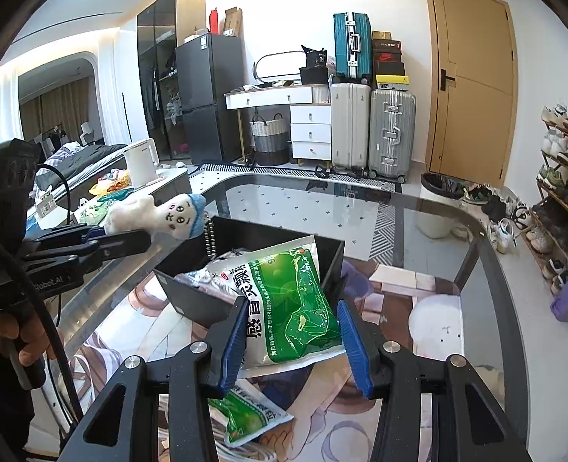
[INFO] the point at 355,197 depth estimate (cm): 52.2
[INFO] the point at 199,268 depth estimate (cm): 28.5
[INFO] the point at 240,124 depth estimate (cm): 215.1
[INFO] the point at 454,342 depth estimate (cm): 18.7
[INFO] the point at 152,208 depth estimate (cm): 16.3
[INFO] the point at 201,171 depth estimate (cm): 219.9
